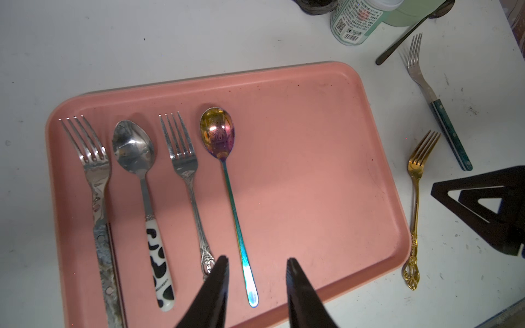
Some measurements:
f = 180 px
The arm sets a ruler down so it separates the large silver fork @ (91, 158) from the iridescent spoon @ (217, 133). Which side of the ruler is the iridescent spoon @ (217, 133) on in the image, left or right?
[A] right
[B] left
[A] right
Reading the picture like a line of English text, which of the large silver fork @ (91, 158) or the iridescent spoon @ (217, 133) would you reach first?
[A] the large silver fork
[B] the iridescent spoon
[A] the large silver fork
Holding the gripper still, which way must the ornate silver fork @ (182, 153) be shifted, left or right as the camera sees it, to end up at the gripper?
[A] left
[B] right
[B] right
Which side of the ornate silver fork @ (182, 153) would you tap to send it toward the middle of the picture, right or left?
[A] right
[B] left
[B] left
